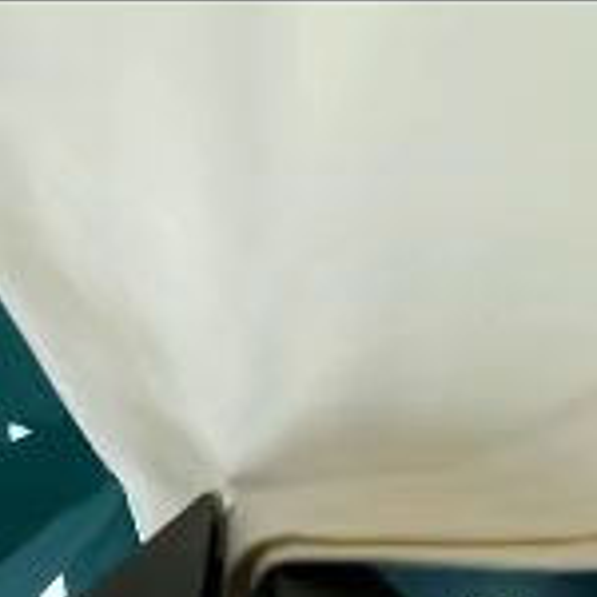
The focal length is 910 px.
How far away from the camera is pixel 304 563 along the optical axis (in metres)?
0.136

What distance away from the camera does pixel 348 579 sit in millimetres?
129

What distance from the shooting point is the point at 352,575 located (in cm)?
13.0

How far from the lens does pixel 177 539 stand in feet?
0.459

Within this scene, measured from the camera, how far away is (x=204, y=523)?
0.483 ft

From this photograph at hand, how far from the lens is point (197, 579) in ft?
0.409
